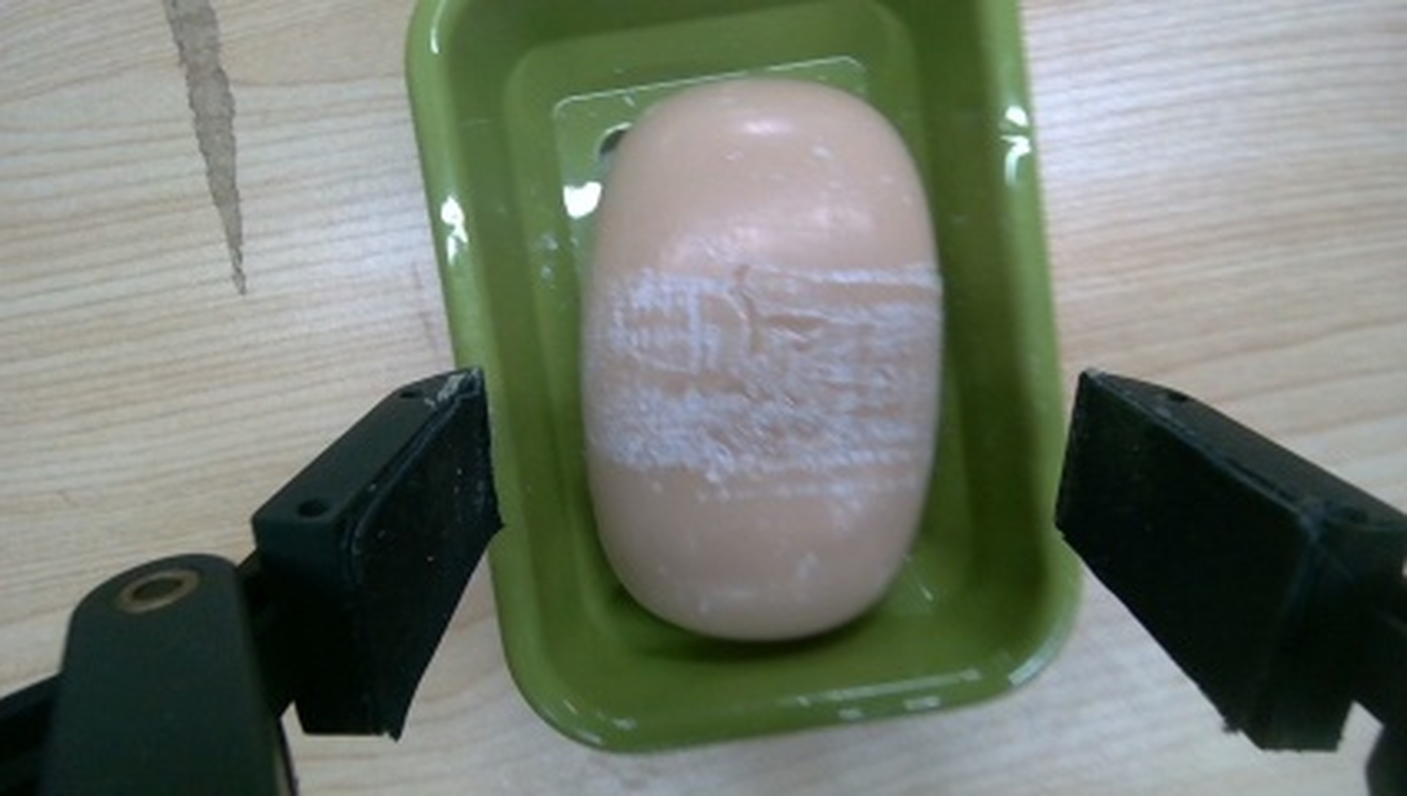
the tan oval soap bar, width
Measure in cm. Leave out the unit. 5.4
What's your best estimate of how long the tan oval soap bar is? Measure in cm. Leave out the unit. 8.3
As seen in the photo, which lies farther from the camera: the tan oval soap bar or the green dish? green dish
